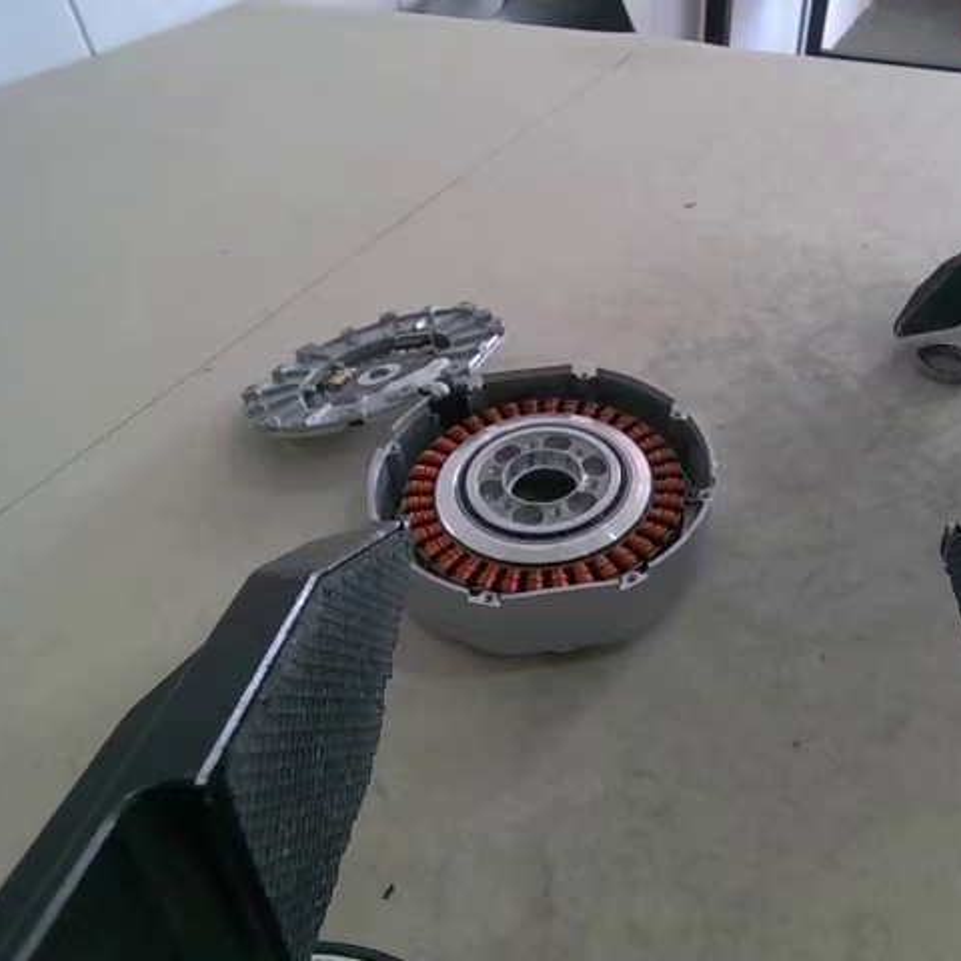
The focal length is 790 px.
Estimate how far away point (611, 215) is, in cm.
38.4
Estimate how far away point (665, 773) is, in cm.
17.3
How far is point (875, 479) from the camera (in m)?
0.243
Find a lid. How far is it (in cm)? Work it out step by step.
Position in the image: (353, 379)
Edges: (249, 418), (499, 321)
Apparent size = sqrt((499 - 249)^2 + (418 - 321)^2) = 268 px
Real size ≈ 9.0 cm
Depth = focal length * real size / apparent size = 790 * 9.0 / 268 = 26.5 cm
